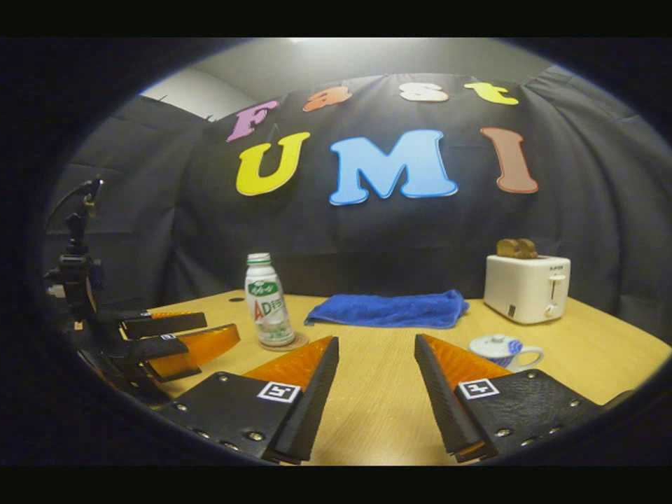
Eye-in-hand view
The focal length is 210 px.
Question: How far is the point at <440, 185> from me, looking through this camera? Tell me briefly.
Answer: Roughly 19.1 in from the viewpoint.

Question: Is the wooden table at <381, 393> or is the point at <488, 322> the farther one from the camera? Answer in a sentence.
Answer: The point at <488, 322> is more distant.

Question: what's the gap in depth from the bottle at <267, 301> to the folded blue towel at <386, 309>
Tell me briefly.
Answer: 5.3 in behind.

Question: I want to know how far the wooden table at <381, 393> is from the bottle at <267, 301>. Tell me briefly.
Answer: Close to 8.5 in.

